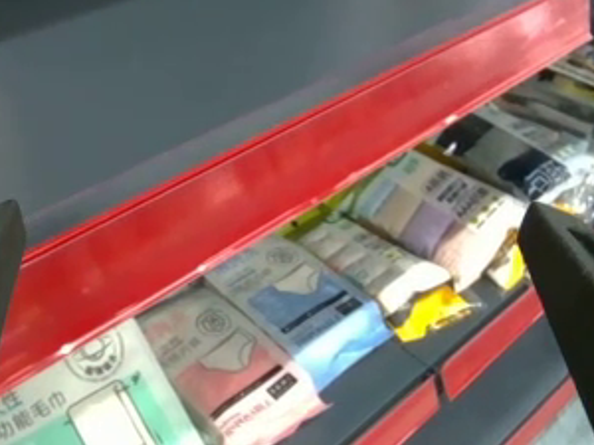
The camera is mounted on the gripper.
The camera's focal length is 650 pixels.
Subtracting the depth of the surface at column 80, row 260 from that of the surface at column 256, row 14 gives 127 mm.
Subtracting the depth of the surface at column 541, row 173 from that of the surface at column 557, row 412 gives 356 mm.
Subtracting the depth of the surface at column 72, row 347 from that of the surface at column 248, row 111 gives 46 mm.
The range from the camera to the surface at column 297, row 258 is 748 mm.
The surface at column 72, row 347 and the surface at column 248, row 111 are 118 mm apart.
